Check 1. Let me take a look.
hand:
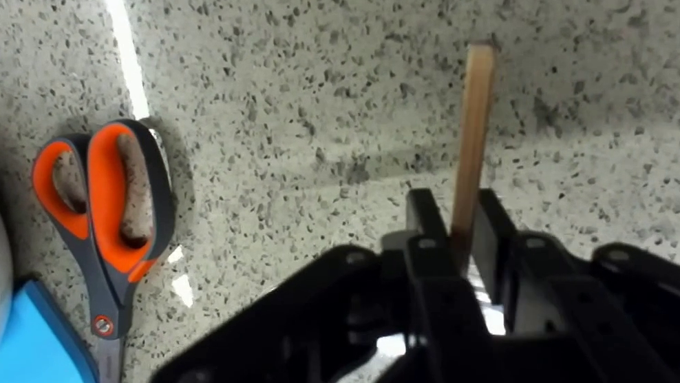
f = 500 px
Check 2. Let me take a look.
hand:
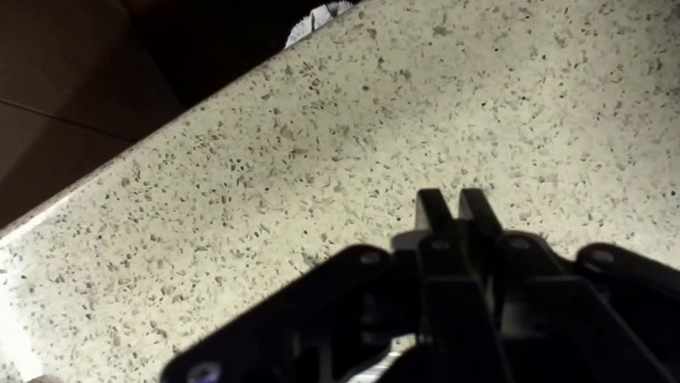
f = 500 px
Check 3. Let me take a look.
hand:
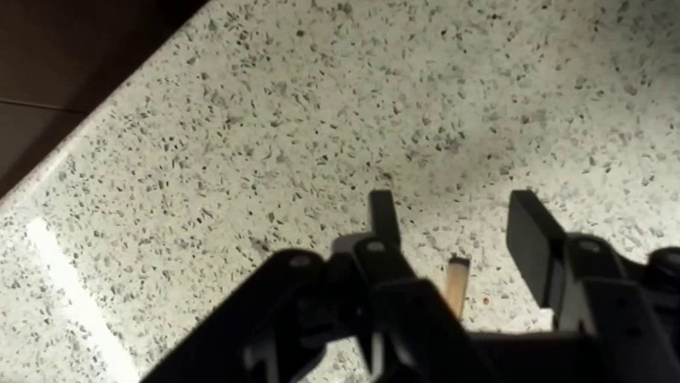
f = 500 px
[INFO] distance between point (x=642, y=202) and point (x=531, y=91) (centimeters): 6.7
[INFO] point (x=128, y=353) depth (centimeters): 28.6
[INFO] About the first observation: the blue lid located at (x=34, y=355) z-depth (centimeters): 29.6
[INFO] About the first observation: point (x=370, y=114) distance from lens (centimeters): 21.8
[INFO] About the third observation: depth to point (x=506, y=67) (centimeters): 22.4
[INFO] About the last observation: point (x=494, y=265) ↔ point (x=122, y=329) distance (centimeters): 20.4
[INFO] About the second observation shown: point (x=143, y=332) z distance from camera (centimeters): 31.3
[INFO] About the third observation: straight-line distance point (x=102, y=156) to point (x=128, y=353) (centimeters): 11.0
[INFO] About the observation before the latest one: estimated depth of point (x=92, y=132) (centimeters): 66.1
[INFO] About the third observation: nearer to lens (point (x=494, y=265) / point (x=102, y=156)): point (x=494, y=265)
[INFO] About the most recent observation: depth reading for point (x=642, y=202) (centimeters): 21.1
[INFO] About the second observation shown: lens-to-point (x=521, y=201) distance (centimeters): 28.7
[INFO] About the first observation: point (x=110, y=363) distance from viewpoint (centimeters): 28.6
